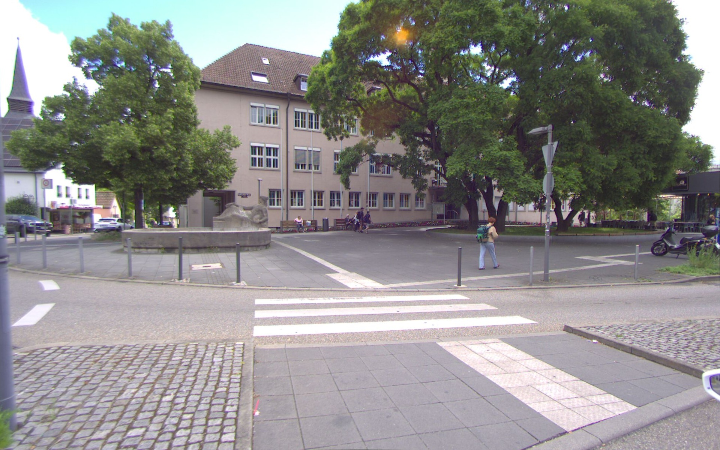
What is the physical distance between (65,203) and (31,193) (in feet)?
9.80

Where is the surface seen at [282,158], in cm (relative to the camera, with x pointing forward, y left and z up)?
(3259, 709, 591)

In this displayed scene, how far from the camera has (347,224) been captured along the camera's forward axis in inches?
1255

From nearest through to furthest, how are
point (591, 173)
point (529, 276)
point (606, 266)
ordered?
point (529, 276) < point (606, 266) < point (591, 173)

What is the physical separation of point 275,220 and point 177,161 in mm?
12327

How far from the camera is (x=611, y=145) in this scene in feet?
57.6

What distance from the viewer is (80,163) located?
1918 cm

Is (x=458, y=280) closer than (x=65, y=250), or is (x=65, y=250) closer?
(x=458, y=280)

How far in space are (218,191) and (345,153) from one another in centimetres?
2473

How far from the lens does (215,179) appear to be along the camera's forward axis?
889 inches

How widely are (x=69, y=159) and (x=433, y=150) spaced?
19887mm

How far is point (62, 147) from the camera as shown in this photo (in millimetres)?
18573

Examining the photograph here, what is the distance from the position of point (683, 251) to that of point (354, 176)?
88.0 feet

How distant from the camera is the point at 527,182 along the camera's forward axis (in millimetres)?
16500

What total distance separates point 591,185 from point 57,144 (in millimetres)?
26002

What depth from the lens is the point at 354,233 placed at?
2211 cm

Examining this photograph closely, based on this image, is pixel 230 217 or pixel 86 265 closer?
pixel 86 265

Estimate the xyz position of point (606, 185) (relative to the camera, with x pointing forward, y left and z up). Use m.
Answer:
(18.34, -12.13, 2.04)

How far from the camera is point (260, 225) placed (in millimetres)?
16006

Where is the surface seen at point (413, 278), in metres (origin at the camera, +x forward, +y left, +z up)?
(9.28, -1.27, -1.23)

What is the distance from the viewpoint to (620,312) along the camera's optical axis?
252 inches

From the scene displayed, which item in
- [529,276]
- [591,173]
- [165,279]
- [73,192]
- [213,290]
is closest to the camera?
[213,290]

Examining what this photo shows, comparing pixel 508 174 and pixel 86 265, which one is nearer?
pixel 86 265
